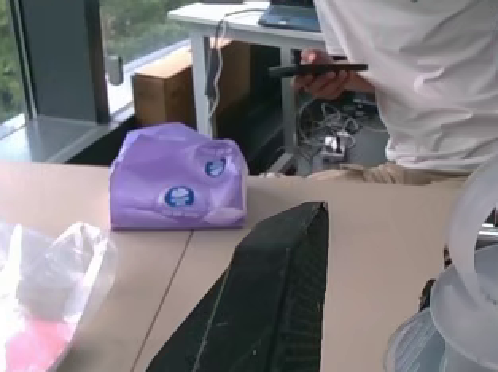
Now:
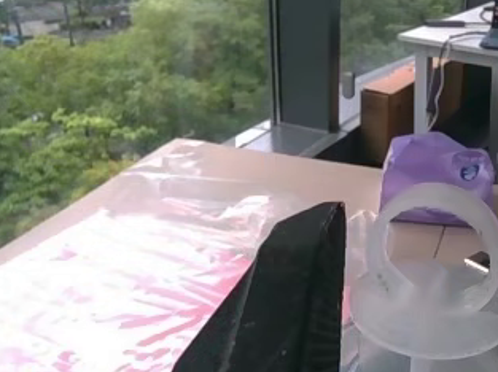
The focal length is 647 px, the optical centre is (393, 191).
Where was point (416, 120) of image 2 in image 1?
[196, 105]
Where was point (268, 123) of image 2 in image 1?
[21, 117]
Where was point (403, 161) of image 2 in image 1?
[132, 160]
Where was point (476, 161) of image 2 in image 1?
[223, 153]
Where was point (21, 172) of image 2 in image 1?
out of view
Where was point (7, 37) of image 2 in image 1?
out of view
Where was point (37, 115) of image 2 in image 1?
out of view
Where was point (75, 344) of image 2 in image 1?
out of view
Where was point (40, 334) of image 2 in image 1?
out of view
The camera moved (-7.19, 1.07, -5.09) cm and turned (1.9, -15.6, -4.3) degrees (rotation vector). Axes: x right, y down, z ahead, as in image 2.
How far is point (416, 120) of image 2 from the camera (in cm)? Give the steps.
Same point in image 1: (196, 105)
Lens distortion: small
With the camera's turn undone = (196, 105) rotated by (-1.9, 15.6, 4.3) degrees = (384, 123)
Disparity in x = 384 − 416 = -32 px
Pixels from centre = 384 − 393 = -9 px
Depth = (focal length × move right − pixels from centre × move ahead) / disparity = (647 × (-7.19) − (-9) × (-5.09)) / (-32) = (-4651.93 − 45.81) / (-32) = -4697.74 / (-32) = 146.8 cm
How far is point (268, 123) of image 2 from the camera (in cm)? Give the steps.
Same point in image 1: (21, 117)
Lens distortion: too large to triangulate
Estimated depth ≈ 145.9 cm
